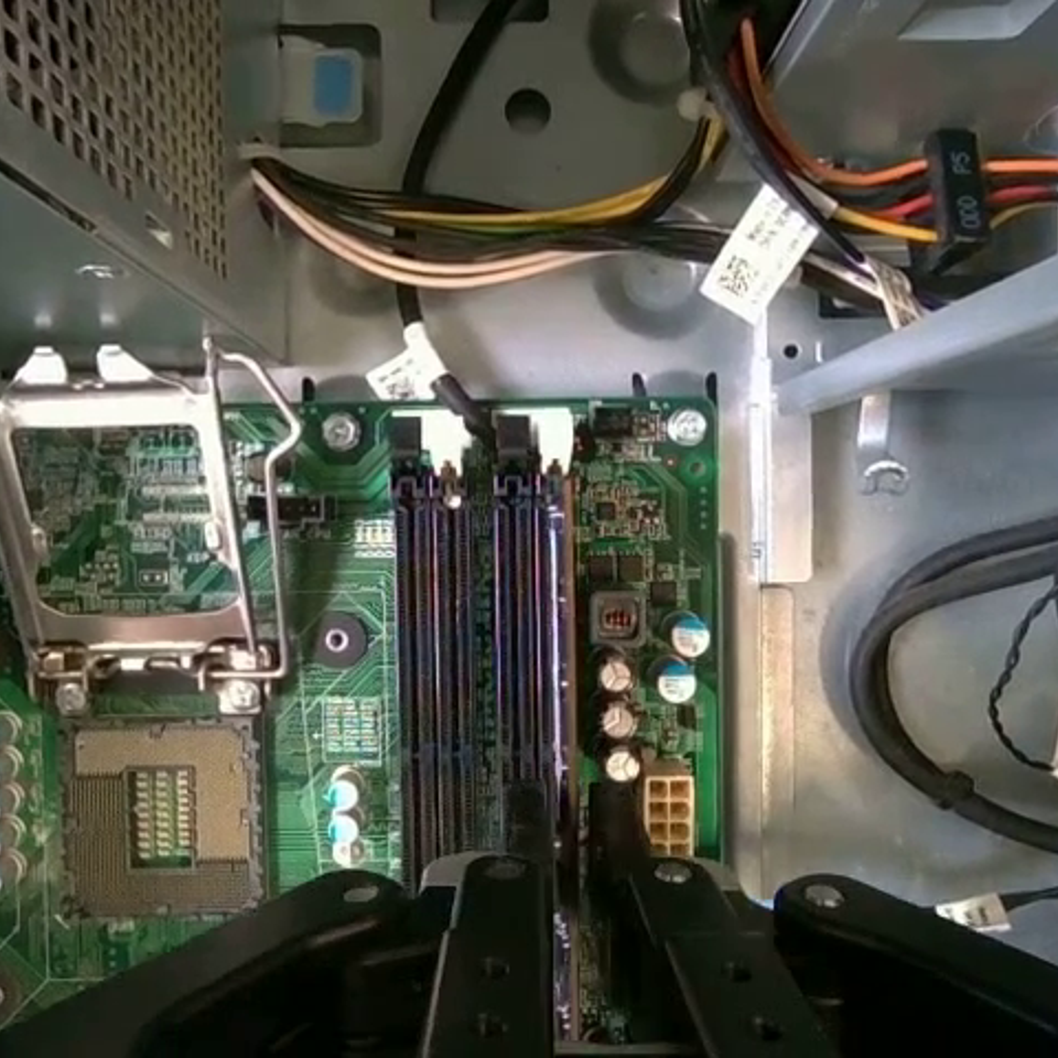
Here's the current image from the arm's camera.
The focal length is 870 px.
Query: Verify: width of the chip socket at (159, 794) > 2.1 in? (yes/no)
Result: no
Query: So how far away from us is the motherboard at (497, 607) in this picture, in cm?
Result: 16.7 cm
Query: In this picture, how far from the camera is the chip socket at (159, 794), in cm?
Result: 18.1 cm
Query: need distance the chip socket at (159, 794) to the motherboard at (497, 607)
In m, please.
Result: 0.083 m
